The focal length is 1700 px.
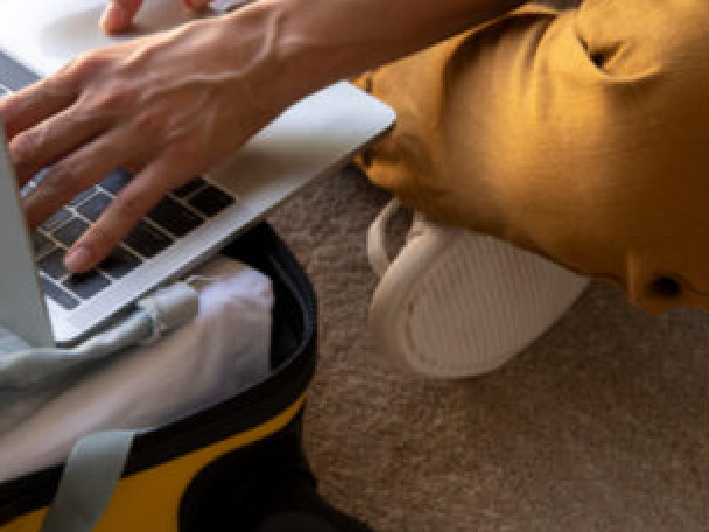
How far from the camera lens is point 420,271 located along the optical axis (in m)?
1.17

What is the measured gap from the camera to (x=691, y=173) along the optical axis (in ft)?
3.57

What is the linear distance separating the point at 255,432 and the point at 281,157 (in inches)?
6.9

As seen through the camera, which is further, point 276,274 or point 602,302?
point 602,302

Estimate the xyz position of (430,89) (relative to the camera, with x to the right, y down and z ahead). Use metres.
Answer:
(0.05, -0.12, 1.18)

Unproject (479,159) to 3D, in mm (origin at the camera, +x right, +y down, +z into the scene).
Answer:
(83, -71, 1142)

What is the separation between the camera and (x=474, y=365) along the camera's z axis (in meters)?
1.26

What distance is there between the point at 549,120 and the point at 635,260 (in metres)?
0.11

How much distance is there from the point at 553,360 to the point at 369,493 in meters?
0.20

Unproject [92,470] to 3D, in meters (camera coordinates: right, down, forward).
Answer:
(-0.15, 0.12, 0.96)

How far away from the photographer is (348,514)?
1160mm

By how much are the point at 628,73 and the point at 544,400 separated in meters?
0.29

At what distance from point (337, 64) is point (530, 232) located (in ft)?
0.63

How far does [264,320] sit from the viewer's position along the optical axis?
41.7 inches

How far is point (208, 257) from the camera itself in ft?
3.44

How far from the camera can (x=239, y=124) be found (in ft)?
3.34

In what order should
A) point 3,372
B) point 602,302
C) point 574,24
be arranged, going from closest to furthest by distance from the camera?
point 3,372 < point 574,24 < point 602,302

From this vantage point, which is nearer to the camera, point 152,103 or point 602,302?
point 152,103

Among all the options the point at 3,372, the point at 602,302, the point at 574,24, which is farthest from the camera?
the point at 602,302

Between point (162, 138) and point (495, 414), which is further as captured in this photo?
point (495, 414)

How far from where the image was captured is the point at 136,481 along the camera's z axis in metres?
1.01

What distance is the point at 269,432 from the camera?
1.07 meters

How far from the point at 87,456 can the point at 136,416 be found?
0.20 feet
